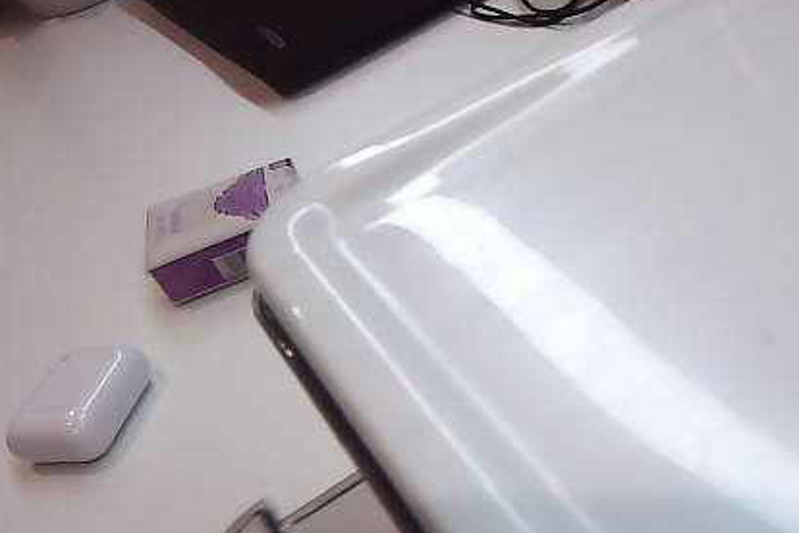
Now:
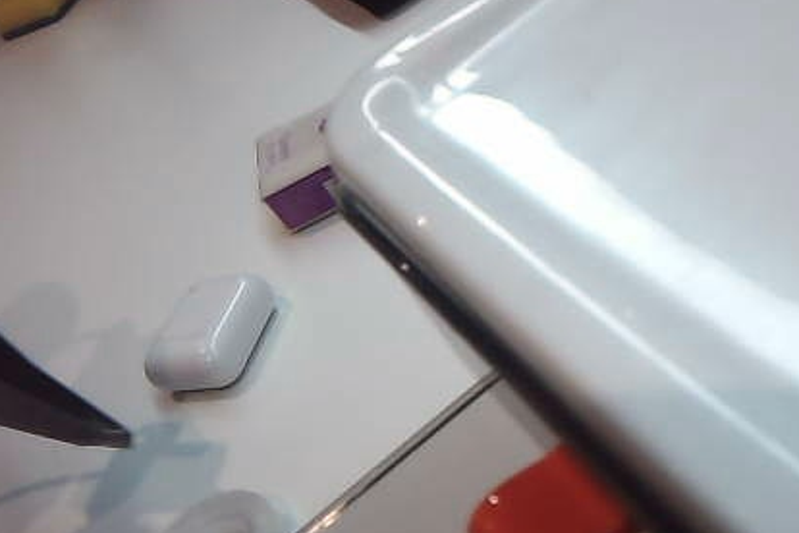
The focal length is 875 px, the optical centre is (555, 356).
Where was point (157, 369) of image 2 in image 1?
[18, 440]
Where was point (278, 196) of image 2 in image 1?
[165, 268]
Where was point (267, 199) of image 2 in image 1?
[152, 271]
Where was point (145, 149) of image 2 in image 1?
[28, 206]
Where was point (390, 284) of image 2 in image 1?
[274, 365]
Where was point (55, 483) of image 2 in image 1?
out of view
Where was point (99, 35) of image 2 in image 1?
out of view
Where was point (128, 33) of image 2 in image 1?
[21, 86]
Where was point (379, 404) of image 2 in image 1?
[252, 487]
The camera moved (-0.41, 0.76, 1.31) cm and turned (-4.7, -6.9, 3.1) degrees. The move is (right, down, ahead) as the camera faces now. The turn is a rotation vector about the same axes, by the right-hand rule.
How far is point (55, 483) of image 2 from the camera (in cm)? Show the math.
Same point in image 1: out of view, so can't triangulate
Depth ≈ 36.0 cm
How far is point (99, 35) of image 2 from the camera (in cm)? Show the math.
Same point in image 1: out of view, so can't triangulate
Depth ≈ 71.7 cm
